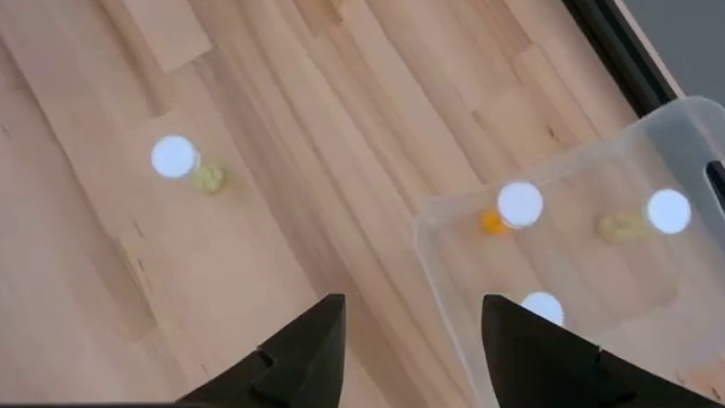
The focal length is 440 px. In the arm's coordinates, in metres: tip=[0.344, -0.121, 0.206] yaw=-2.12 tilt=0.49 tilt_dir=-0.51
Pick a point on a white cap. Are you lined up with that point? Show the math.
White cap: at (521, 199)
Spot straight below the gripper: (399, 298)
Gap right in the picture ≈ 0.070 m
Gap up in the picture ≈ 0.059 m
Picture right, in the arm's axes = (cos(yaw), sin(yaw)) = (cos(-2.12), sin(-2.12)) = (-0.522, -0.853)
Picture up, in the arm's axes = (-sin(yaw), cos(yaw)) = (0.853, -0.522)
Move = gap right × picture right + gap up × picture up = 0.070 × (-0.522, -0.853) + 0.059 × (0.853, -0.522) = (0.014, -0.091) m
New position = tip + move = (0.344, -0.121) + (0.014, -0.091) = (0.358, -0.212) m
Distance to move = √(0.014² + (-0.091)²) = 0.092 m
Lined up (within 0.02 m)? 0.092 ≥ 0.02, so no
